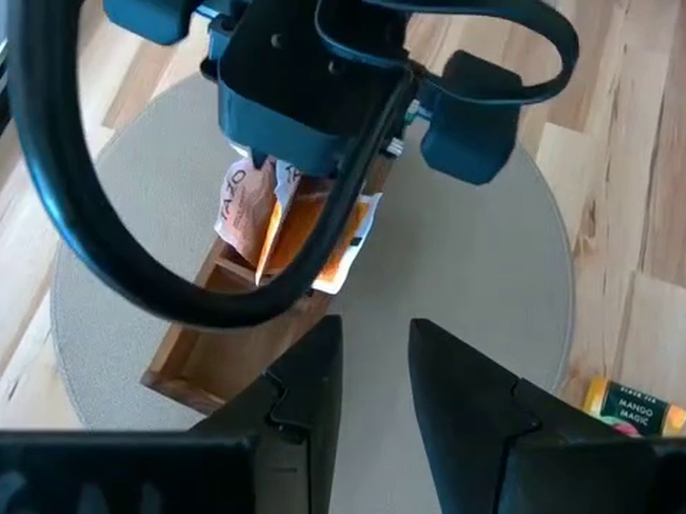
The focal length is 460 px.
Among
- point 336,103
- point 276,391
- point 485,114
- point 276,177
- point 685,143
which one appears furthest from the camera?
point 685,143

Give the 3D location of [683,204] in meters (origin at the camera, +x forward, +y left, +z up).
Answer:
(0.359, -0.267, 0.041)

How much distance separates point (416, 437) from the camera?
1.008 feet

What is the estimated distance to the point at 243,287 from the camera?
324mm

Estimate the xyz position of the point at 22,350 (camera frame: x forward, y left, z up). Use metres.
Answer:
(0.320, 0.225, -0.066)

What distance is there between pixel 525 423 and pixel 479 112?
0.165m

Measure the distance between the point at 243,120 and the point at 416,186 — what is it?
0.220 meters

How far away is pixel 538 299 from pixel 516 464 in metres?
0.303

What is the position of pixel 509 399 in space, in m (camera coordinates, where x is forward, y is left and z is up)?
(0.068, -0.024, -0.021)

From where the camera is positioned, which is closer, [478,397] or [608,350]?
[478,397]

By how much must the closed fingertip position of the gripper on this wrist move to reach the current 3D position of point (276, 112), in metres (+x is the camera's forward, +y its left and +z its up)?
(0.041, 0.032, 0.067)

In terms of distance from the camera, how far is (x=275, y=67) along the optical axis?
6.08 inches

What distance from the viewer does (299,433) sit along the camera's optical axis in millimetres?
57

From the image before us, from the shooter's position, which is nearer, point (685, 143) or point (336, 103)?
point (336, 103)

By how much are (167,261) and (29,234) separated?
0.110 metres

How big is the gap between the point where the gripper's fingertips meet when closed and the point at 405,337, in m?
0.223

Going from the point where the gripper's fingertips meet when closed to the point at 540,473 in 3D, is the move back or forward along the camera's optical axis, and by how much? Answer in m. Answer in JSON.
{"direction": "back", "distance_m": 0.057}

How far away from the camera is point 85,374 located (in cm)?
31.6

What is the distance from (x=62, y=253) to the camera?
0.341 metres

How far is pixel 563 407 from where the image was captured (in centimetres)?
6.6

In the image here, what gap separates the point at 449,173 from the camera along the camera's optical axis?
21.6cm

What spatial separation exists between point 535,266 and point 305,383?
0.310 m

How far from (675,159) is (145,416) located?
44.6 centimetres

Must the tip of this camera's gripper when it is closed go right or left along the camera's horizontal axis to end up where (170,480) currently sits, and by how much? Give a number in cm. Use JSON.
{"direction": "left", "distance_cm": 2.3}

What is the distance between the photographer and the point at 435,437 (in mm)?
86

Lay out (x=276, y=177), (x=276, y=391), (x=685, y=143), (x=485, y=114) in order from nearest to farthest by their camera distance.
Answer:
(x=276, y=391) → (x=485, y=114) → (x=276, y=177) → (x=685, y=143)

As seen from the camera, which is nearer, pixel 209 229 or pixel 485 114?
pixel 485 114
